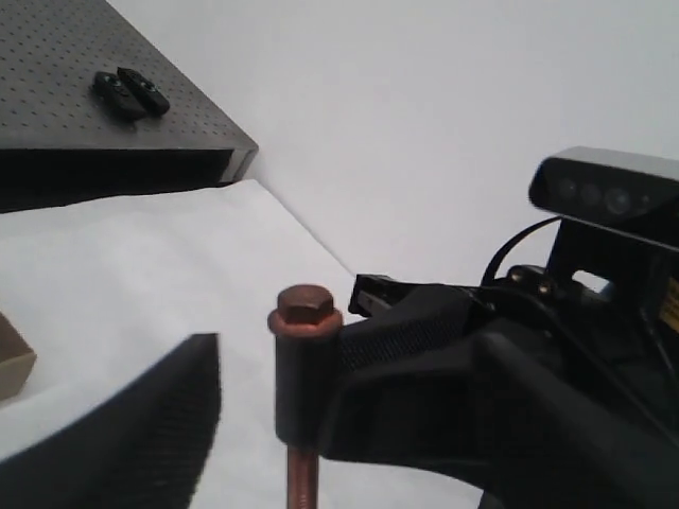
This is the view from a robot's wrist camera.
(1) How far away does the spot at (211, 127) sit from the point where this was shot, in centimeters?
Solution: 88.3 cm.
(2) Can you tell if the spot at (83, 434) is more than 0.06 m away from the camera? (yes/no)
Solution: Yes.
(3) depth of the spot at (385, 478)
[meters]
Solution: 0.575 m.
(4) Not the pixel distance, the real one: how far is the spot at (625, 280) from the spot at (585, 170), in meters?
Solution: 0.045 m.
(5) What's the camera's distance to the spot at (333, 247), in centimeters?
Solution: 88.1 cm.
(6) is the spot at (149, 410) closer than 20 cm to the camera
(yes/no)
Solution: Yes.
